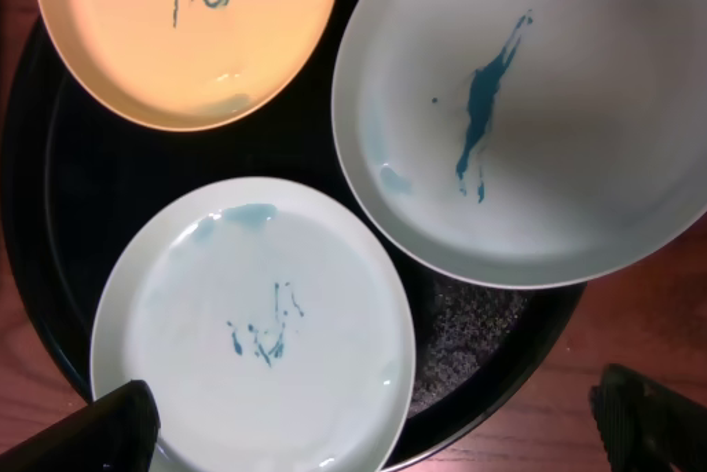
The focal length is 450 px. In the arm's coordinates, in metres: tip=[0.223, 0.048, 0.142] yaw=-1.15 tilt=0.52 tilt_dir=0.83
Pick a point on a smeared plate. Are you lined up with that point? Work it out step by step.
Smeared plate: pixel (252, 317)
Where the gripper would land: (424, 323)
Error right in the picture ≈ -0.095 m
Error up in the picture ≈ 0.001 m
Picture right, in the arm's axes = (cos(yaw), sin(yaw)) = (cos(-1.15), sin(-1.15)) = (0.408, -0.913)
Picture up, in the arm's axes = (-sin(yaw), cos(yaw)) = (0.913, 0.408)
Move = error right * picture right + error up * picture up = -0.095 * (0.408, -0.913) + 0.001 * (0.913, 0.408) = (-0.038, 0.087) m
Target = tip + move = (0.223, 0.048) + (-0.038, 0.087) = (0.185, 0.135) m
Distance to move = sqrt((-0.038)^2 + 0.087^2) = 0.095 m
Lined up (within 0.02 m)? 0.095 >= 0.02, so no
